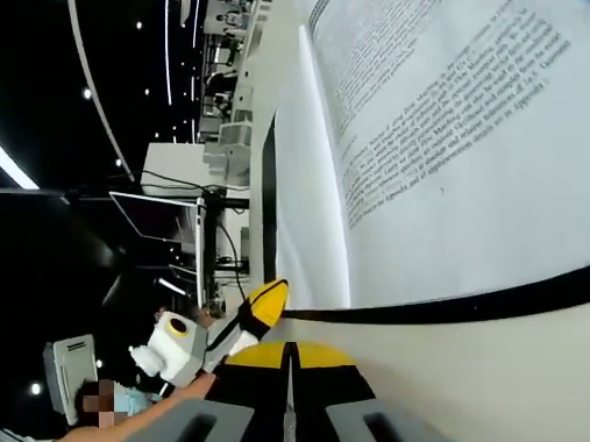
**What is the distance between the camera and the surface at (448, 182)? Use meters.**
0.078 meters

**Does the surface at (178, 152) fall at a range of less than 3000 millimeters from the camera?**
No

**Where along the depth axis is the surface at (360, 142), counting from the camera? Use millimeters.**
140 millimeters

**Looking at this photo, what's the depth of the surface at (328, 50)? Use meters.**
0.178 meters

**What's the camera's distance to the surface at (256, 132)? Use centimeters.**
68.2 centimeters

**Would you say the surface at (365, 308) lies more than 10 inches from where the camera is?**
No

